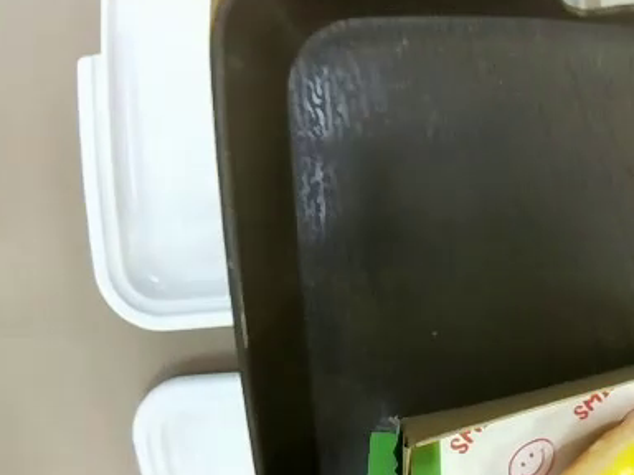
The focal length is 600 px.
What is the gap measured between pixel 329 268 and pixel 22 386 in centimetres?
32.5

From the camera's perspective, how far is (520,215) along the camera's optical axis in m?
0.189

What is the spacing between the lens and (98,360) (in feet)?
1.323

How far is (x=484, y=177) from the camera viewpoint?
0.188m

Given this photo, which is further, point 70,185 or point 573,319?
point 70,185

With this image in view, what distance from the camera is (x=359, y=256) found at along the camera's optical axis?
0.633 feet

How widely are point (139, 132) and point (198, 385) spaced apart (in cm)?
16.8

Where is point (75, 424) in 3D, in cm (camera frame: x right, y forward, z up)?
(-18.4, 41.0, -13.4)

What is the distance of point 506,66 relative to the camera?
0.185 m

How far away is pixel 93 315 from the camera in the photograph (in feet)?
1.307

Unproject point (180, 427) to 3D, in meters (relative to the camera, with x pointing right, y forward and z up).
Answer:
(-0.099, 0.402, -0.132)

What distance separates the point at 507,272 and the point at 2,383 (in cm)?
38.4

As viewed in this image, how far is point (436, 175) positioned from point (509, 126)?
3.0 centimetres

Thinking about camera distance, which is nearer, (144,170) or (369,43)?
(369,43)

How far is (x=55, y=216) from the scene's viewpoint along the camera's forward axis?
387 mm

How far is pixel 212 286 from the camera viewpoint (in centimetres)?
38.1

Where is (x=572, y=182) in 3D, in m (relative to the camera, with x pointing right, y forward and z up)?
(0.085, 0.189, 0.020)

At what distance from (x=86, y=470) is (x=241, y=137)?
0.353 m

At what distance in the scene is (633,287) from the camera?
19.4 cm

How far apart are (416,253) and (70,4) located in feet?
1.034

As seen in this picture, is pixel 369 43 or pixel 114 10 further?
pixel 114 10
